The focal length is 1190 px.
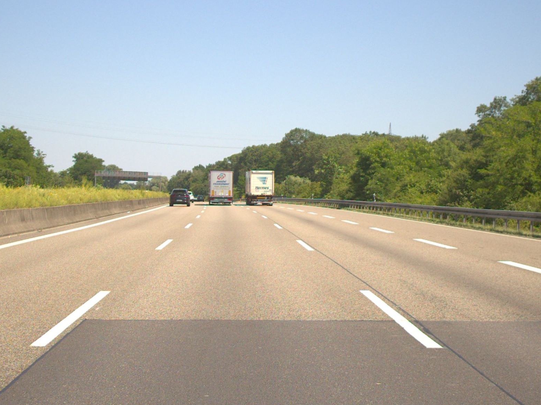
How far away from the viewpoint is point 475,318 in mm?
14111

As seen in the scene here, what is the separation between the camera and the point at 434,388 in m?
9.07

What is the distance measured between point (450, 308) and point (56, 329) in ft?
17.4

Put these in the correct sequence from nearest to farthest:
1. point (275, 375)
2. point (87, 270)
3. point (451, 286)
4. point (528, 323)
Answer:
point (275, 375), point (528, 323), point (451, 286), point (87, 270)

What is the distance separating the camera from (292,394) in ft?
29.1

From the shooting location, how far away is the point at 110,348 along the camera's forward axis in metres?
11.2

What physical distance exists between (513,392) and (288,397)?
1.70 m

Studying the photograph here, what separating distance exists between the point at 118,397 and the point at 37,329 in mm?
4059

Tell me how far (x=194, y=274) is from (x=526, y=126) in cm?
4081

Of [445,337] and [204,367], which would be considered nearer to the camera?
[204,367]

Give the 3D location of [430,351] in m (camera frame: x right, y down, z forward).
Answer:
(1.50, 1.40, 11.19)

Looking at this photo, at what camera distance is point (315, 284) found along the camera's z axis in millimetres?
18749

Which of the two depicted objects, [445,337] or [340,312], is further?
[340,312]

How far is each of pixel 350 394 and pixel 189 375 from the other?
1.45 meters

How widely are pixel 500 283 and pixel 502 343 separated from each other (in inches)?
307

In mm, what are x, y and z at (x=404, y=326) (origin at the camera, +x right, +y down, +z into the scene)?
(1475, 1365, 13146)

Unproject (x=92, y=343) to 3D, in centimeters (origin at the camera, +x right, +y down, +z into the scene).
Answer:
(-171, 135, 1139)

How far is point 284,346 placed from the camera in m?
11.5

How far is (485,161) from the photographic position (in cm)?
6504

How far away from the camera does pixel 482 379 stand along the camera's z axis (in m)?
9.66

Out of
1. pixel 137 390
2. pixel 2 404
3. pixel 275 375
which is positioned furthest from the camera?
pixel 275 375

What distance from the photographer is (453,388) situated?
29.9ft

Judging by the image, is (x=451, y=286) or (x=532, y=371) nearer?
(x=532, y=371)
